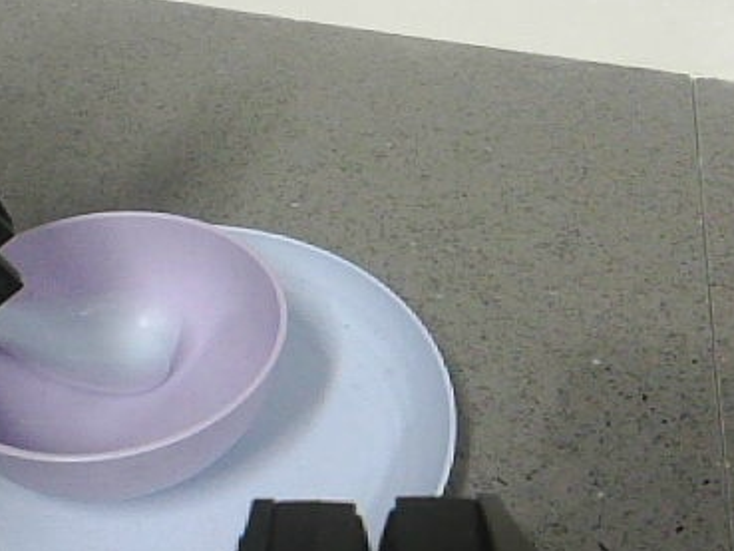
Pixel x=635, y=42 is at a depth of 65.0 cm.
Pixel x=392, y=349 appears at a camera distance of 41.7 cm.
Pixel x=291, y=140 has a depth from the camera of 57.3 cm.
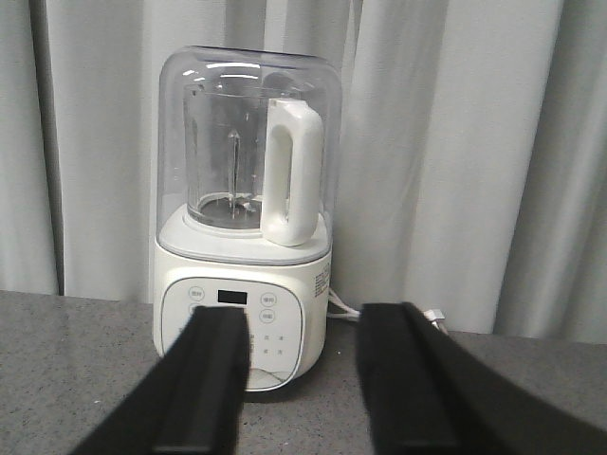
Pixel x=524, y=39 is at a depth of 56.1 cm.
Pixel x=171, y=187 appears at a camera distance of 54.5 cm.
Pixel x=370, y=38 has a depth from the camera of 56.4 cm.
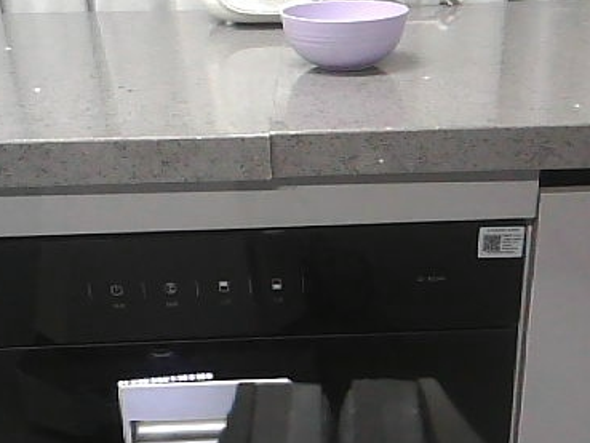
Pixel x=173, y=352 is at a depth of 73.3 cm.
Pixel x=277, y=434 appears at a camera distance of 9.9 cm.
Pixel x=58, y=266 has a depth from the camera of 70.1 cm.
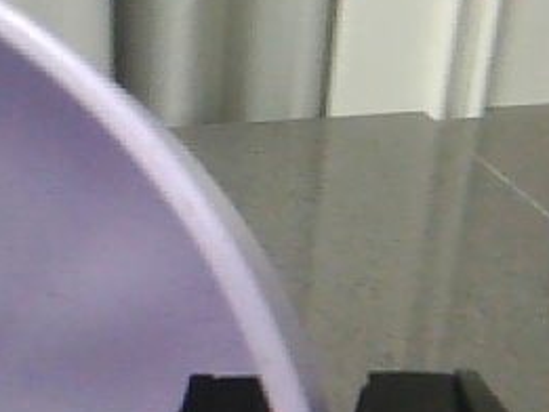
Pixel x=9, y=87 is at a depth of 13.7 cm.
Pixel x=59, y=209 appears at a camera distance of 14.8 cm.
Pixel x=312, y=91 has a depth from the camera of 111.7 cm.
